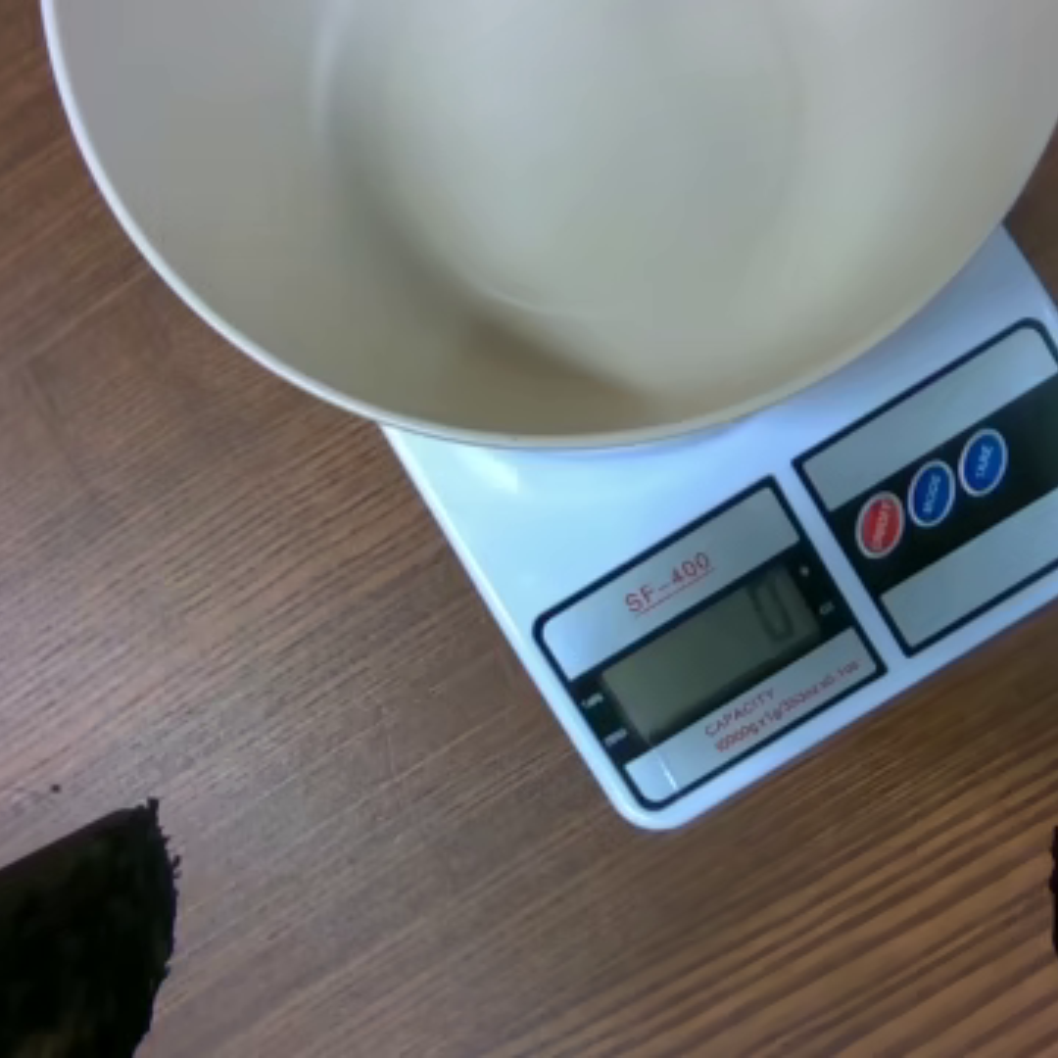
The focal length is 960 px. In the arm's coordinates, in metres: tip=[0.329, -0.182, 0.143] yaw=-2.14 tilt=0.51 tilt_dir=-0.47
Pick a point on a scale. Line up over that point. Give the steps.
Scale: pixel (736, 577)
Where the gripper would land: (662, 699)
Error right in the picture ~ 0.018 m
Error up in the picture ~ 0.029 m
Picture right, in the arm's axes = (cos(yaw), sin(yaw)) = (cos(-2.14), sin(-2.14)) = (-0.539, -0.842)
Picture up, in the arm's axes = (-sin(yaw), cos(yaw)) = (0.842, -0.539)
Move = error right * picture right + error up * picture up = 0.018 * (-0.539, -0.842) + 0.029 * (0.842, -0.539) = (0.015, -0.031) m
Target = tip + move = (0.329, -0.182) + (0.015, -0.031) = (0.344, -0.213) m
Length of the move = sqrt(0.015**2 + (-0.031)**2) = 0.034 m
Lined up to begin with (within 0.02 m)? 0.034 >= 0.02, so no
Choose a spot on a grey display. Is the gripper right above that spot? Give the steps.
Grey display: pixel (747, 633)
Where the gripper would land: (662, 699)
Error right in the picture ~ 0.020 m
Error up in the picture ~ 0.017 m
Picture right, in the arm's axes = (cos(yaw), sin(yaw)) = (cos(-2.14), sin(-2.14)) = (-0.539, -0.842)
Picture up, in the arm's axes = (-sin(yaw), cos(yaw)) = (0.842, -0.539)
Move = error right * picture right + error up * picture up = 0.020 * (-0.539, -0.842) + 0.017 * (0.842, -0.539) = (0.004, -0.026) m
Target = tip + move = (0.329, -0.182) + (0.004, -0.026) = (0.333, -0.208) m
Length of the move = sqrt(0.004**2 + (-0.026)**2) = 0.026 m
Lined up (within 0.02 m)? 0.026 >= 0.02, so no
